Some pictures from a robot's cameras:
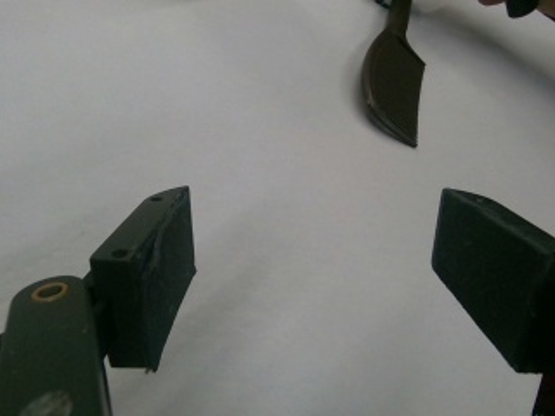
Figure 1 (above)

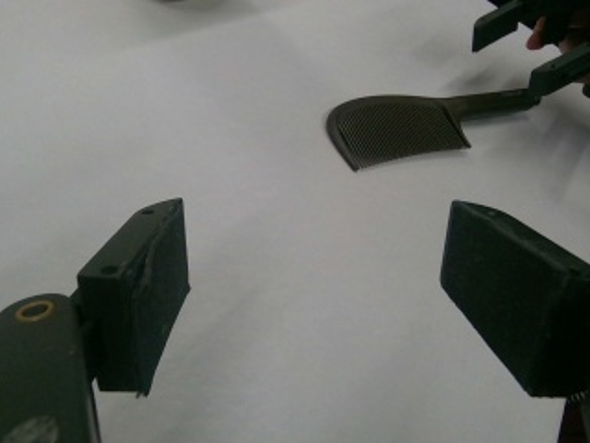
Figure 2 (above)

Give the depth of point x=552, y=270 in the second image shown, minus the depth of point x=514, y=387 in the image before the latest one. -10.0 centimeters
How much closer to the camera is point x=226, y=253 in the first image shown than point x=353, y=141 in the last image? 8.3 centimeters
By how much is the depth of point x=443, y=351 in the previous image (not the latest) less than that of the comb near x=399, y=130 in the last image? 9.4 centimeters
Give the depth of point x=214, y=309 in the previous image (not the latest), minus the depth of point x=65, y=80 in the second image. -4.8 centimeters
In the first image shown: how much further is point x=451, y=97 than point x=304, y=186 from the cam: 9.9 centimeters
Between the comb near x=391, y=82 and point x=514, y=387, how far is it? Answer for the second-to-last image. 19.7 centimeters
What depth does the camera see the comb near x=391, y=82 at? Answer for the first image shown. 26.4 centimeters
